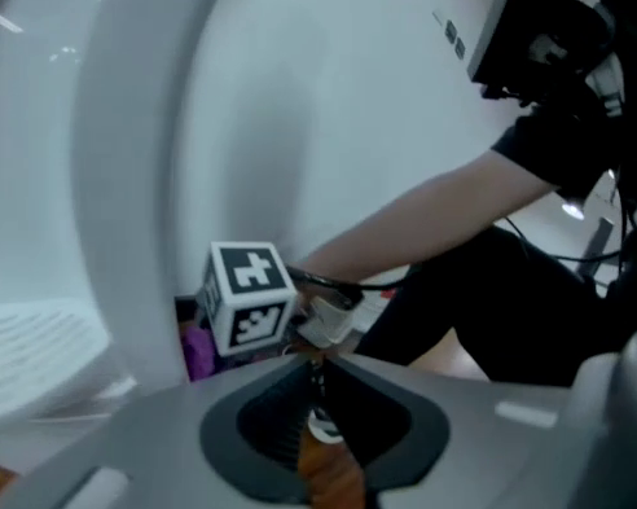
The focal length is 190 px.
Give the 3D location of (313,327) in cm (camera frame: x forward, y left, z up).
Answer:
(60.2, 1.3, -23.3)

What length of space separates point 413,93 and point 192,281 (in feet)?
3.204

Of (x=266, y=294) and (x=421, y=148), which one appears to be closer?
(x=266, y=294)

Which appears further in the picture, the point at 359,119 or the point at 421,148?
the point at 421,148

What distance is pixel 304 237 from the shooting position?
625mm

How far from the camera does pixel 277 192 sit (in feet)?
1.625

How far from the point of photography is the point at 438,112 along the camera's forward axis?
696 millimetres

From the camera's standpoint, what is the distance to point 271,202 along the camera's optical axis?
0.501 metres

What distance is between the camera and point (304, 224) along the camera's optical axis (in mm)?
601

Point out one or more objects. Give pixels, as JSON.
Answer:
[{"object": "cloth", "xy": [200, 351]}]

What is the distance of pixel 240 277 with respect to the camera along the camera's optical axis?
0.427ft

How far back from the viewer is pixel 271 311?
0.138 meters

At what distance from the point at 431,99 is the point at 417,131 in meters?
0.177

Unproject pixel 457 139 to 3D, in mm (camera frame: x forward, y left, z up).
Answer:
(889, -792, 651)

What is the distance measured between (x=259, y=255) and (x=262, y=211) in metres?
0.376

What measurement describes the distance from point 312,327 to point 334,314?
0.373 ft

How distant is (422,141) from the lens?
28.64 inches
